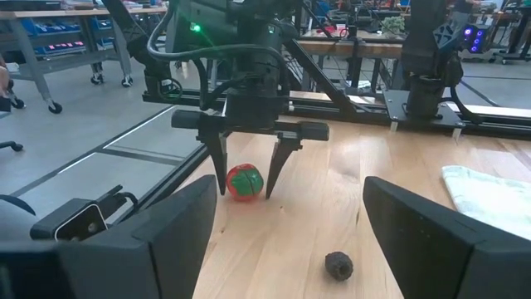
The small dark lumpy ball is the target. How far do I shift sideways and vertically to align, in inches? Use a full sentence.
Centering the claw on the small dark lumpy ball means moving it 2.1 inches to the right and 4.7 inches down.
How far in the gripper's pointing direction does the small dark lumpy ball lie beyond the fingertips, in inches? Use a full sentence.
The axial distance from the jaws to the small dark lumpy ball is 3.4 inches.
